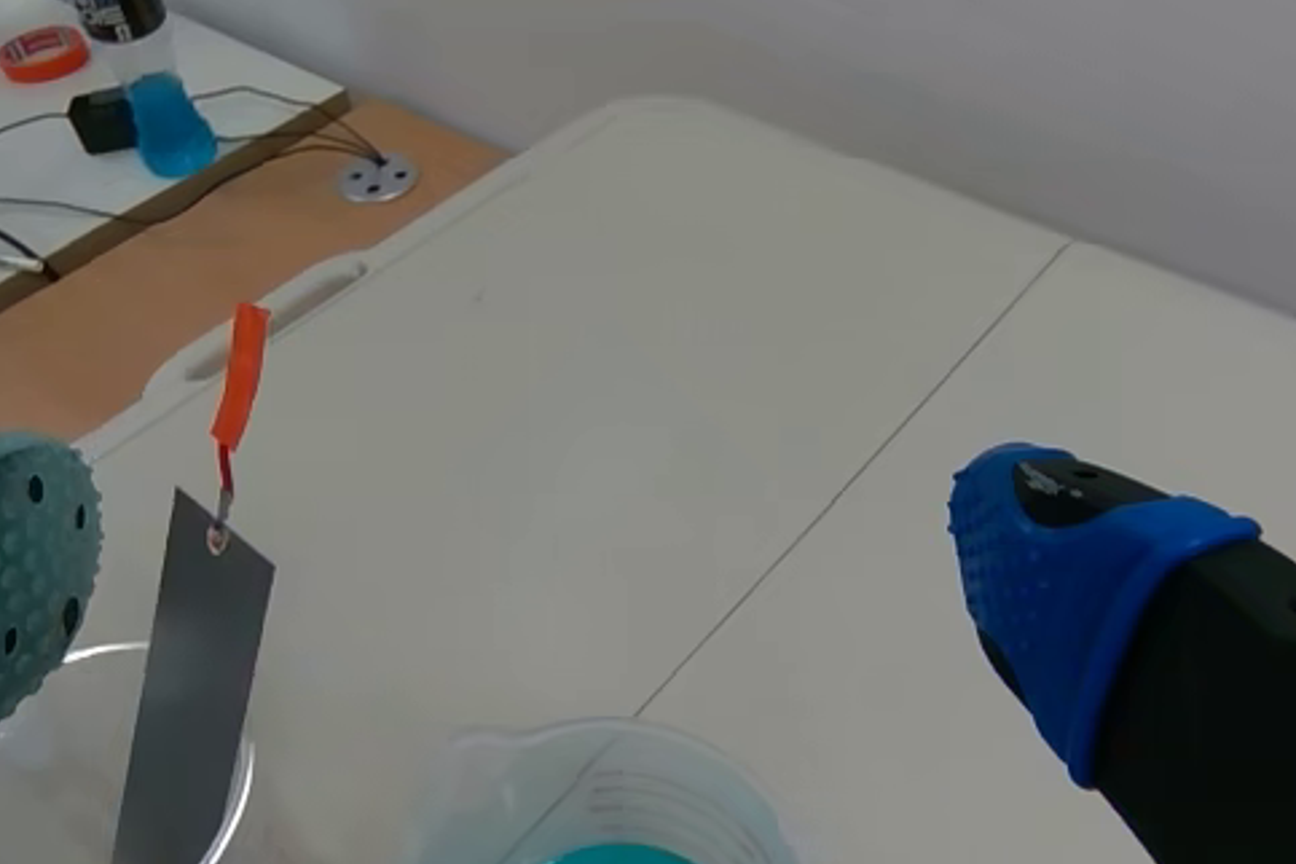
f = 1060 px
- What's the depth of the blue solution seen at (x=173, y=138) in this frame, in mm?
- 961 millimeters
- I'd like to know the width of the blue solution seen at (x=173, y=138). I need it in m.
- 0.061 meters
